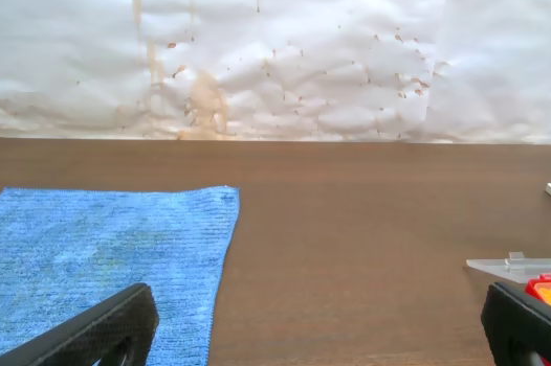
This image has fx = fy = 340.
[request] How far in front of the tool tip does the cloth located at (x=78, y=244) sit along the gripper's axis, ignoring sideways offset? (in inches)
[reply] 7.6
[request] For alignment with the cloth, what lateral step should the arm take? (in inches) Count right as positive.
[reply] -9.9
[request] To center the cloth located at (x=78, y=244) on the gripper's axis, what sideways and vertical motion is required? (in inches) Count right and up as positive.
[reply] [-9.9, -5.5]
